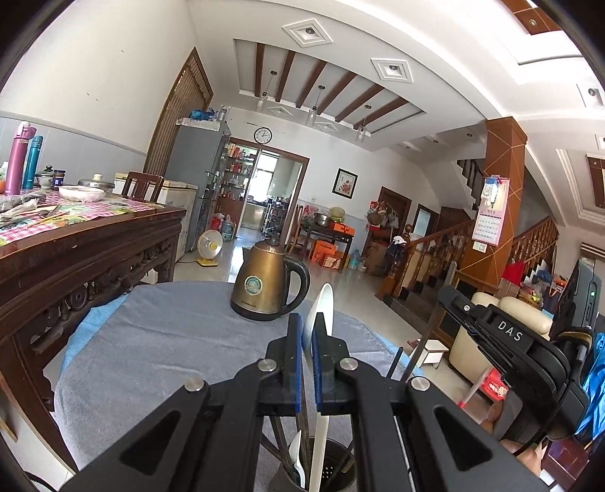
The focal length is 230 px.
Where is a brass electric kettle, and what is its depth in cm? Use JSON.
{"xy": [266, 284], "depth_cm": 62.8}
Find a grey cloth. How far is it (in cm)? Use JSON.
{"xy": [159, 340], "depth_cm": 40.1}
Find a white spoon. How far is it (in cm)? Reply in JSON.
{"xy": [322, 309], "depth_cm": 13.5}
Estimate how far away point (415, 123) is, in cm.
275.3
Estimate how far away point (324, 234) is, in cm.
456.0
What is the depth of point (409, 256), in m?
3.18
